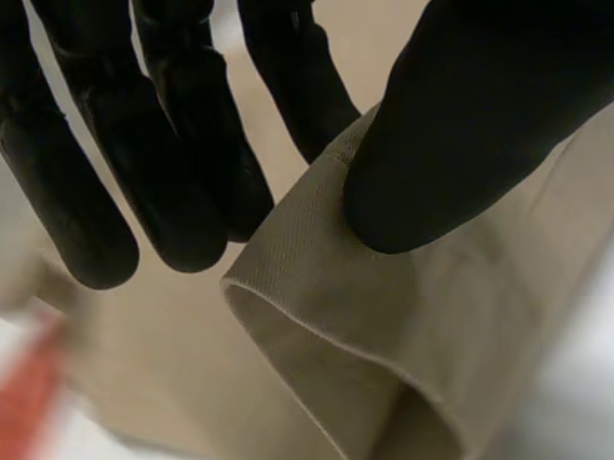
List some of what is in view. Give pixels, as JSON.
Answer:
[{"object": "cloth", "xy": [375, 363]}]

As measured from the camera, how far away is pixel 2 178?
0.634m

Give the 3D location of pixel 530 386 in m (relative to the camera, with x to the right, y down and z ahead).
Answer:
(0.066, 0.047, 0.175)

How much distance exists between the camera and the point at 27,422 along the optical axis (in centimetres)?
30.9

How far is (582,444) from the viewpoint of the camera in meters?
0.157

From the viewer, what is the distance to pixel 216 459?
225 mm

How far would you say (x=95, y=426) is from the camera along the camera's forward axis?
11.52 inches

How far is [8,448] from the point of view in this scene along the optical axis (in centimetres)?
30.0

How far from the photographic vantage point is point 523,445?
164 mm

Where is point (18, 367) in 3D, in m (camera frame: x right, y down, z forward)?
(-0.179, 0.085, 0.342)

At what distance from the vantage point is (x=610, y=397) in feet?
0.532
